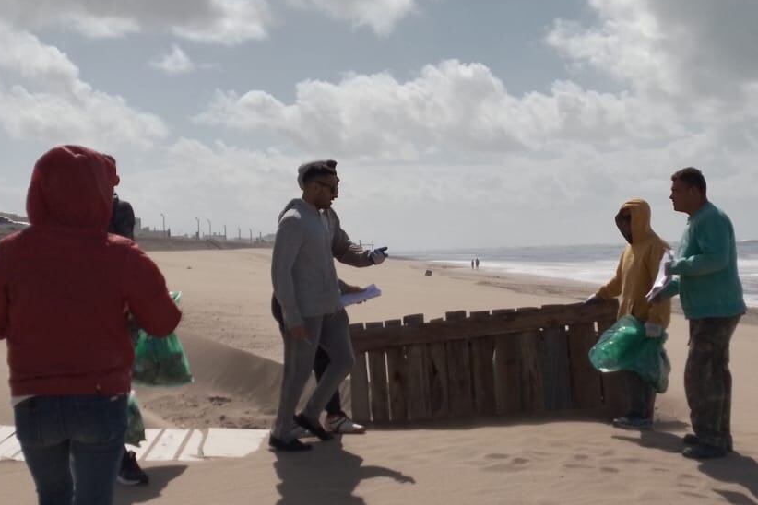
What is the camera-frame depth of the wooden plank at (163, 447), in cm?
686.7
